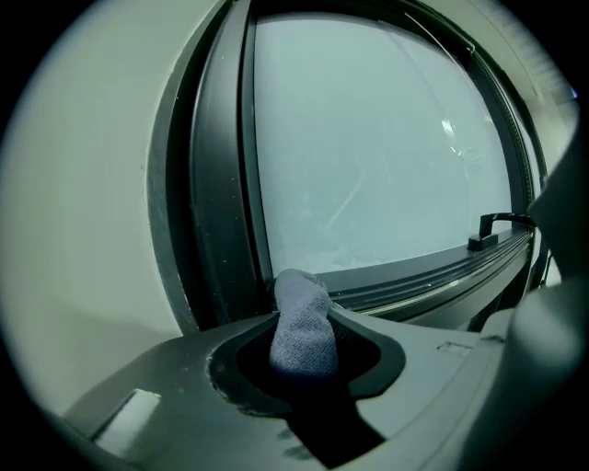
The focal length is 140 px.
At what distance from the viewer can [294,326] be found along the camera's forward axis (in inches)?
2.94

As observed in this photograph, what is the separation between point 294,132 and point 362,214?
0.143 metres

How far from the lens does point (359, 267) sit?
18.5 centimetres

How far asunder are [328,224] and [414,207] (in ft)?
0.462

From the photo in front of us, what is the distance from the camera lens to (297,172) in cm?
16.9

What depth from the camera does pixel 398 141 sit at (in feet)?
0.518

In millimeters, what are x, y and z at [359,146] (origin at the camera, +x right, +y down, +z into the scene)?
(87, -123, 162)

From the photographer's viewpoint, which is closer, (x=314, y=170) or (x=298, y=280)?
(x=298, y=280)

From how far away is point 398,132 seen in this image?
156mm

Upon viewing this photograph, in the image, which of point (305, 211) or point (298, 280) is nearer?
point (298, 280)

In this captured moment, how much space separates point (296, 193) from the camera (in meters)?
0.173

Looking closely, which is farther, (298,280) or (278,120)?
(278,120)

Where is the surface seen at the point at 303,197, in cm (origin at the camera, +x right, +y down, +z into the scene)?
(0.9, -5.0, 17.3)

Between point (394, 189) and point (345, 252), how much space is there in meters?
0.115

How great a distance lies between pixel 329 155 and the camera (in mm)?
165

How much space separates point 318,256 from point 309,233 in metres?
0.034

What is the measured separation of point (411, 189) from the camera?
16.7 cm

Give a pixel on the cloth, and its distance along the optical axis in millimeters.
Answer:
(301,324), 75 millimeters
